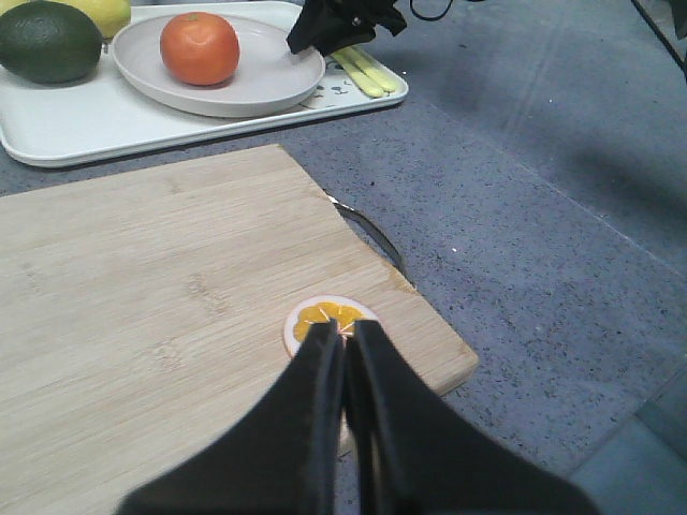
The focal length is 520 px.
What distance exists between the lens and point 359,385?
0.10 m

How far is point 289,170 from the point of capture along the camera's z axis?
40.5cm

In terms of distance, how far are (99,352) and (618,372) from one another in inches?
11.84

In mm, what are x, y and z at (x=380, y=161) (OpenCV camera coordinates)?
(32, -64, 467)

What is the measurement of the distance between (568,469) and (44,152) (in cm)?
40.1

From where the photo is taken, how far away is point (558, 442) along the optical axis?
28.5 centimetres

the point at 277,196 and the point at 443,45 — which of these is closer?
the point at 277,196

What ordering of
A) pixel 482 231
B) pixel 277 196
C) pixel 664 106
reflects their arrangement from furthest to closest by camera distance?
pixel 664 106, pixel 482 231, pixel 277 196

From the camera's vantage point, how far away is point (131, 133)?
1.409 feet

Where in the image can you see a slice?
[323,318]

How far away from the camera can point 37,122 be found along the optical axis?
0.42 m

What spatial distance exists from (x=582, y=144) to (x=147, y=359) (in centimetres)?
47.9

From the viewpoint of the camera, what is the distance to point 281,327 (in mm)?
294

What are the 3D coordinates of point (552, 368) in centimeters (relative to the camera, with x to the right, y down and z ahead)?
(12.6, 8.2, 32.2)

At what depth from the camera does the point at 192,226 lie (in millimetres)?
344

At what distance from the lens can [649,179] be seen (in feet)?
1.71

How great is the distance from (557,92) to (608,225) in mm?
263
